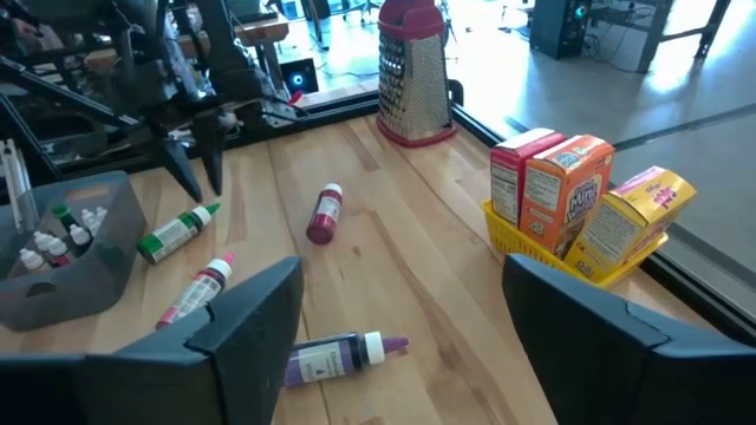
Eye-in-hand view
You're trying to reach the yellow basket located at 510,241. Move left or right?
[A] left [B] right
[B]
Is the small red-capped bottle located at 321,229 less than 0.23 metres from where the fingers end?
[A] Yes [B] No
[B]
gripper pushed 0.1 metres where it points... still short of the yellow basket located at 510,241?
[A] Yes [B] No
[A]
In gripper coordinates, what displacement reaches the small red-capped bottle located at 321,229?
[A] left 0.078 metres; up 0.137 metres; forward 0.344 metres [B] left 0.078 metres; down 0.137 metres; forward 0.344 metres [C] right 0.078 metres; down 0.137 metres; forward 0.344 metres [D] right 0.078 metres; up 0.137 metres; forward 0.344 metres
[B]
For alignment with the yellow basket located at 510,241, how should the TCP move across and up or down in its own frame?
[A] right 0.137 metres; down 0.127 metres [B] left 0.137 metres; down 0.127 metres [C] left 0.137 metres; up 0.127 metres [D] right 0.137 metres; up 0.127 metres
[A]
